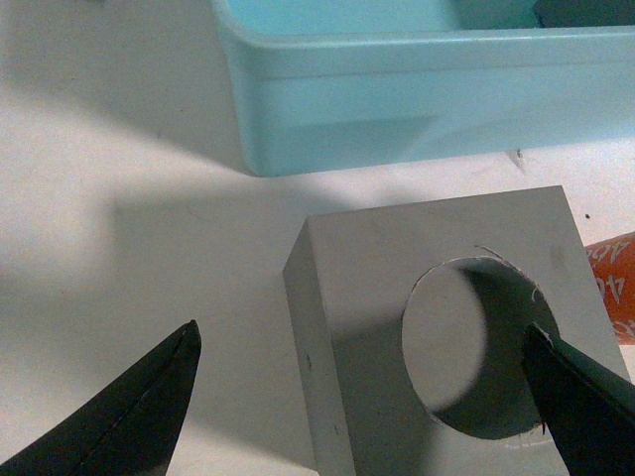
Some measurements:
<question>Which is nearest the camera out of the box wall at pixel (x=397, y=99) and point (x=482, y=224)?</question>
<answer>Point (x=482, y=224).</answer>
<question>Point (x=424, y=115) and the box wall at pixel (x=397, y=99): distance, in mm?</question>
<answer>22 millimetres.</answer>
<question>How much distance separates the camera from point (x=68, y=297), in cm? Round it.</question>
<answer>17 centimetres.</answer>
